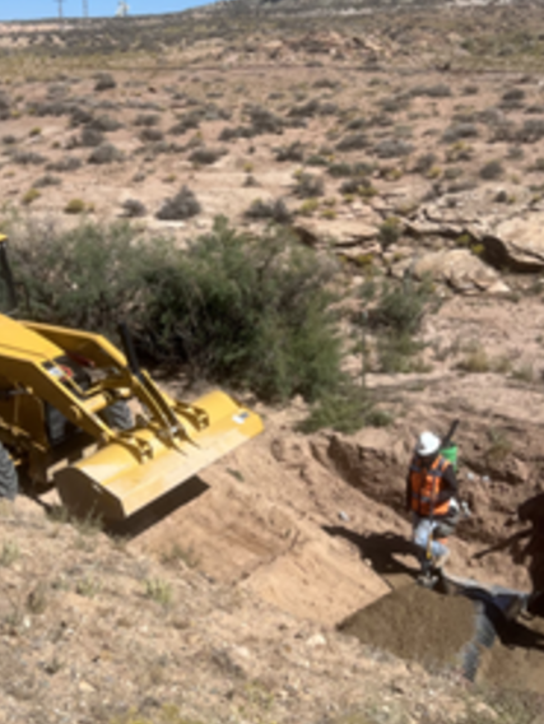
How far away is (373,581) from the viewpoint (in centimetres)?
858

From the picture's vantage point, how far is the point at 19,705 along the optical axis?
469 cm

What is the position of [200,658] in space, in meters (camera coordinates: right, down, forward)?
(-0.48, 1.97, 5.85)

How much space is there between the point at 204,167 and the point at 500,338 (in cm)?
1356

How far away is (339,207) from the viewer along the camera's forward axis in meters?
19.7

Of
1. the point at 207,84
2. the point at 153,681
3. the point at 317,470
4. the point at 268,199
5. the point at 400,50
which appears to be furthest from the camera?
the point at 400,50

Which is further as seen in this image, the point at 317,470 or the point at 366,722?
the point at 317,470

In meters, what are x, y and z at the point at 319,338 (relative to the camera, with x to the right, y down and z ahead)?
(0.63, -0.33, 11.53)

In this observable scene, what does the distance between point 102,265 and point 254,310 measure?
2.40 meters

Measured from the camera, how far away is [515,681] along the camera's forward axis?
24.6 feet

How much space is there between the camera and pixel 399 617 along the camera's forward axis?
25.4 feet

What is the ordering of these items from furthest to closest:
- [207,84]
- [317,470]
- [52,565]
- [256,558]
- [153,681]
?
[207,84], [317,470], [256,558], [52,565], [153,681]

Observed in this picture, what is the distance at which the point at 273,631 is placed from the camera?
6.72 meters

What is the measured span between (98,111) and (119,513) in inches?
1103

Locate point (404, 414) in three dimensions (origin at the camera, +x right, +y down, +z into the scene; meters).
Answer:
(1.63, 0.64, 10.68)

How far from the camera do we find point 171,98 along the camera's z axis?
3624cm

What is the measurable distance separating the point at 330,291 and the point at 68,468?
7260mm

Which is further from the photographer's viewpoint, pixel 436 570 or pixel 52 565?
pixel 436 570

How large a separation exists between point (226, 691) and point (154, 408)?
2.89 meters

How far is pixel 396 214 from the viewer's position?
18.3 m

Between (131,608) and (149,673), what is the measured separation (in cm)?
92

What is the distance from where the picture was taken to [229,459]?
32.9ft

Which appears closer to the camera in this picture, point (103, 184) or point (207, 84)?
point (103, 184)
